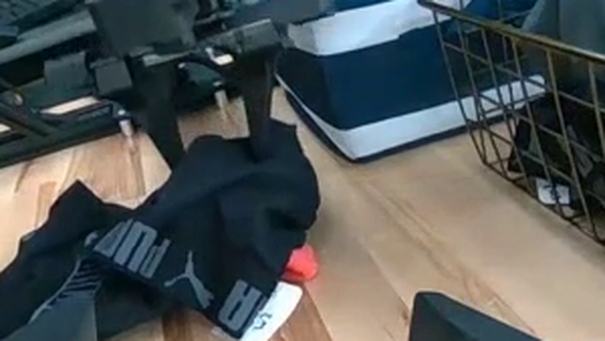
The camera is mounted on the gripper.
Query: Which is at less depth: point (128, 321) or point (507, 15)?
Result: point (128, 321)
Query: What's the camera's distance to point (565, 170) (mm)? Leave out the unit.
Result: 384
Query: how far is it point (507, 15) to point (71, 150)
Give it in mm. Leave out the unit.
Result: 473
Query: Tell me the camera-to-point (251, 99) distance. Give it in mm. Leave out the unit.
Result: 395
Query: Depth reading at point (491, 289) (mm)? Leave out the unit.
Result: 358
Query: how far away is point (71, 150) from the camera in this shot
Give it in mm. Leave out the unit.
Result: 712
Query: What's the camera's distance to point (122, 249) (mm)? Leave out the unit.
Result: 343
